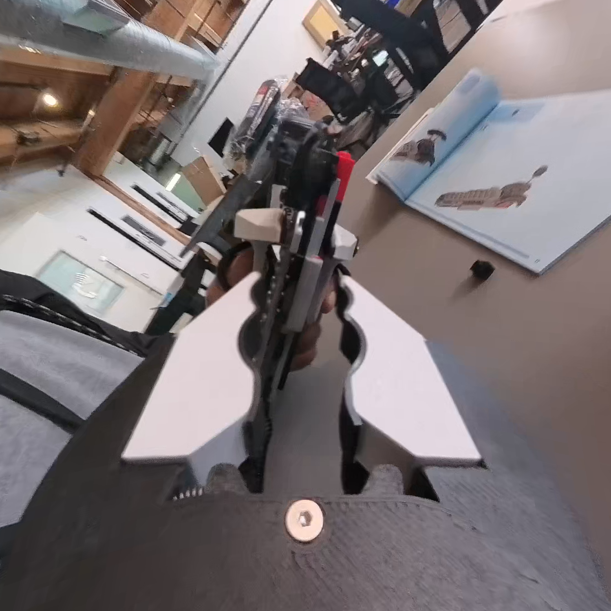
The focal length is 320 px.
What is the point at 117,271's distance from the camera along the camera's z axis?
441.2 centimetres

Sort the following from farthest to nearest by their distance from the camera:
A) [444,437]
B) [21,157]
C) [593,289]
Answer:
[21,157] > [593,289] > [444,437]

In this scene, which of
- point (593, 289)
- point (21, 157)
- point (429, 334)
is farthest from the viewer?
point (21, 157)

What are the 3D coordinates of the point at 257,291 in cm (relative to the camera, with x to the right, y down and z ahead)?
(-1.8, -0.5, 11.9)

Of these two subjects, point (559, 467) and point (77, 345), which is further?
point (77, 345)

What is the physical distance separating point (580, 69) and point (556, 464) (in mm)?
301

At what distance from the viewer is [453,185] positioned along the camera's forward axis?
291 millimetres

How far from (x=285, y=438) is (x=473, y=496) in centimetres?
23.8

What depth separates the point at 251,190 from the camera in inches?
72.67

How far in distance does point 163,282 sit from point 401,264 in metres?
5.127

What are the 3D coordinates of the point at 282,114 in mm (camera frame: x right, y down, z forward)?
(-119, -968, 1585)

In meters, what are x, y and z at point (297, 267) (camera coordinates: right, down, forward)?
(-0.003, -0.016, 0.131)

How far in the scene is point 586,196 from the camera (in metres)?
0.182

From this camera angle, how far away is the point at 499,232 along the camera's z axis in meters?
0.217

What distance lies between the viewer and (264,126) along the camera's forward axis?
1602 mm

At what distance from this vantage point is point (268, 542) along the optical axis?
0.048 meters

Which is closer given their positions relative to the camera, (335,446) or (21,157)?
(335,446)

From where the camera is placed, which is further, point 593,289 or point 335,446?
point 335,446

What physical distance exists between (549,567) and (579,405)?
112 mm

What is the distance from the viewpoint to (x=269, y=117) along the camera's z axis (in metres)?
1.610

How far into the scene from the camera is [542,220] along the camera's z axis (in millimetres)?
196

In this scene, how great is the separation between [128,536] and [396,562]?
4.0 centimetres

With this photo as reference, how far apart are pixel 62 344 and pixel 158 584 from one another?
27.3 cm
